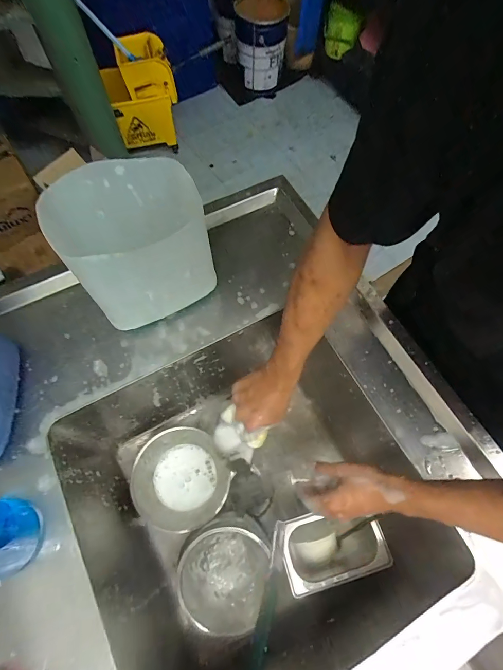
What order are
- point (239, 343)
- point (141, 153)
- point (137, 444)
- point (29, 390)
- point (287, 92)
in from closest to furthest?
1. point (29, 390)
2. point (239, 343)
3. point (137, 444)
4. point (141, 153)
5. point (287, 92)

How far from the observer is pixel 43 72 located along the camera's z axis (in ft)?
5.10

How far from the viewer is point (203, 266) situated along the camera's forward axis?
1.845 feet

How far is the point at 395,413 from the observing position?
1.795 ft

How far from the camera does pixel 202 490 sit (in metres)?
0.76

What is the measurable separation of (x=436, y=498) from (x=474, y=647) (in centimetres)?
19.8

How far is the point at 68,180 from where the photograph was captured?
17.69 inches

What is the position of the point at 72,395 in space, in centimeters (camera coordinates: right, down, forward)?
(-28.4, 9.6, 55.5)

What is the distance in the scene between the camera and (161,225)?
0.54 meters

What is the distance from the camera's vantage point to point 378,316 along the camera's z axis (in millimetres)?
597

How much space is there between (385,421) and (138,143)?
6.504ft

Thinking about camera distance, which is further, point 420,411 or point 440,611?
point 420,411

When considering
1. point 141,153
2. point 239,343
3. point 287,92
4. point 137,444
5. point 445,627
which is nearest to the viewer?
point 445,627

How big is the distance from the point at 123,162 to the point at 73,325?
28.4 cm

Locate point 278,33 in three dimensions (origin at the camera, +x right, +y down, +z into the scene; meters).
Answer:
(0.169, -1.891, 2.198)

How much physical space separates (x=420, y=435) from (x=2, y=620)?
1.999 feet

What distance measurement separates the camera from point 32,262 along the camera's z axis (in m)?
1.69

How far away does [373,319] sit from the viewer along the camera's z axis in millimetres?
609

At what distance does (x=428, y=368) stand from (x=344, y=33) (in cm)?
247.9

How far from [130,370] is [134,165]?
1.001 ft

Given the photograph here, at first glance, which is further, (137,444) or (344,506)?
(137,444)

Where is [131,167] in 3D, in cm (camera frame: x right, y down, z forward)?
(-16.1, -22.4, 46.9)

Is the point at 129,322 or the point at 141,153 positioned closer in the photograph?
the point at 129,322
